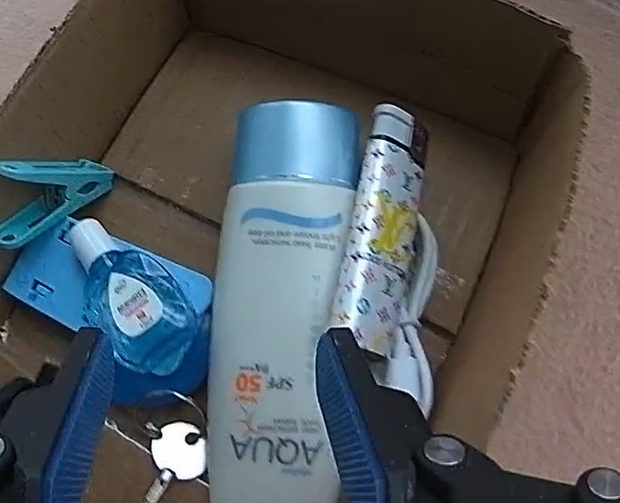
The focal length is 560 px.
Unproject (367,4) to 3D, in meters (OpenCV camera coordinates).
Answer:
(0.023, -0.086, 0.183)

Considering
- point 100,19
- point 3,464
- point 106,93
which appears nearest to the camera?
point 3,464

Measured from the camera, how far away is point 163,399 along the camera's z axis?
17.8cm

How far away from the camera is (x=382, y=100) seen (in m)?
0.22

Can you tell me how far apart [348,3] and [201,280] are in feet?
0.36

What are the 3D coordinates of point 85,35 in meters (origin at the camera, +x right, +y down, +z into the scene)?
(-0.079, -0.077, 0.179)

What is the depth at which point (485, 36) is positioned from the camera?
0.566 ft

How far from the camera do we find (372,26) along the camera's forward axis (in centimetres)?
19.2

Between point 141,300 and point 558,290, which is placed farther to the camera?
point 558,290

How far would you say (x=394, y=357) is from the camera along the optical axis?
0.17 m

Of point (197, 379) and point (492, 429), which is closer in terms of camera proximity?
point (492, 429)

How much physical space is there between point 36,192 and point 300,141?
0.325ft

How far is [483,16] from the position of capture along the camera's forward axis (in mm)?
166

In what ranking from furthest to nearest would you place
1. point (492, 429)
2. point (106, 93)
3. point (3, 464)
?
point (106, 93) > point (492, 429) > point (3, 464)

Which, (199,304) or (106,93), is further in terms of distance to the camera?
(106,93)

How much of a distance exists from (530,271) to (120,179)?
0.16 meters

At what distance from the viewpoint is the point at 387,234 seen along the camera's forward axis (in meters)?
0.17

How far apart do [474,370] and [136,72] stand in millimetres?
170

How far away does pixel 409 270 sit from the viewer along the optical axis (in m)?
0.18

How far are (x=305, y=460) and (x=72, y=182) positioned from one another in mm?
127

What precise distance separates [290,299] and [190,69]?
11.8 centimetres

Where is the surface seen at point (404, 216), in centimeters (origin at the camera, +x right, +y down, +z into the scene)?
(3.0, -1.1, 17.6)

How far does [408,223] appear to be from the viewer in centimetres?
17.7
